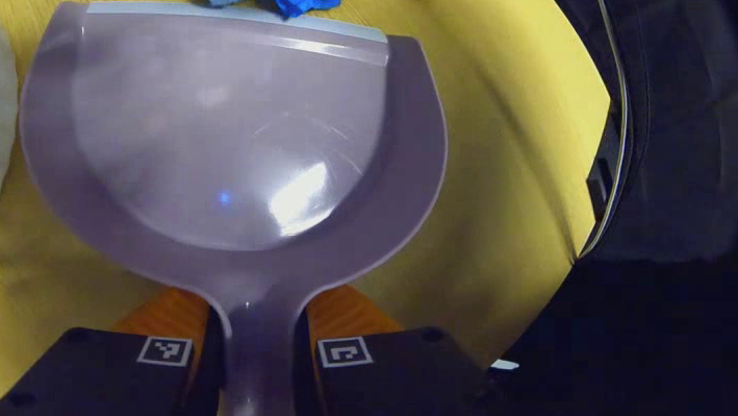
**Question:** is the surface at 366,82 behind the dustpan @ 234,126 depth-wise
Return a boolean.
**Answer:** true

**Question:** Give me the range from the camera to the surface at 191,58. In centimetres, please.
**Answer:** Looks like 10.5 centimetres.

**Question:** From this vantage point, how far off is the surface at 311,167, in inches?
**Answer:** Close to 5.4 inches.

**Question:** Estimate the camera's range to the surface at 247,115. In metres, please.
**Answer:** Roughly 0.121 metres from the viewpoint.

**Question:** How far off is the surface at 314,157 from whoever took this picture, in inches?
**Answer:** Around 5.4 inches.

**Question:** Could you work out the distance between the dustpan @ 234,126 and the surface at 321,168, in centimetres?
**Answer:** Approximately 4.1 centimetres.

